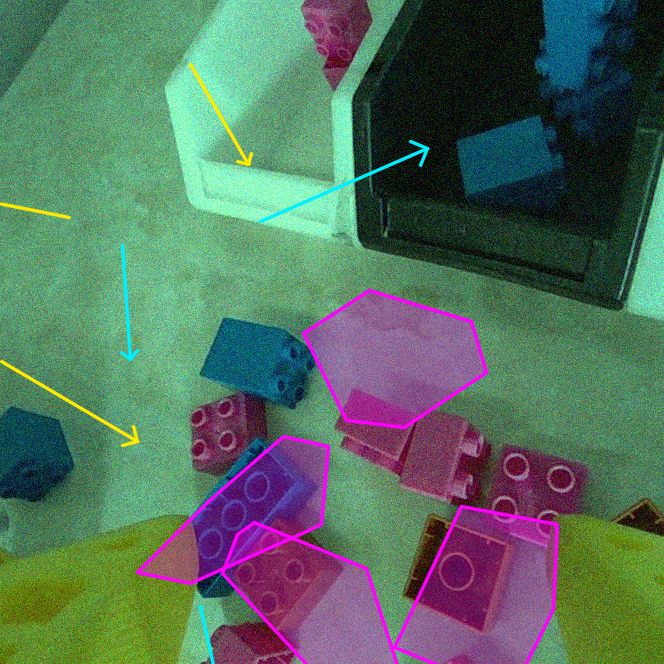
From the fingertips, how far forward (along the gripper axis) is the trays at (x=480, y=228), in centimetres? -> 15.1 centimeters
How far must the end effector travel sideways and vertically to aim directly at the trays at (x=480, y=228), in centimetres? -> 4.5 centimeters to the right; 1.6 centimeters up
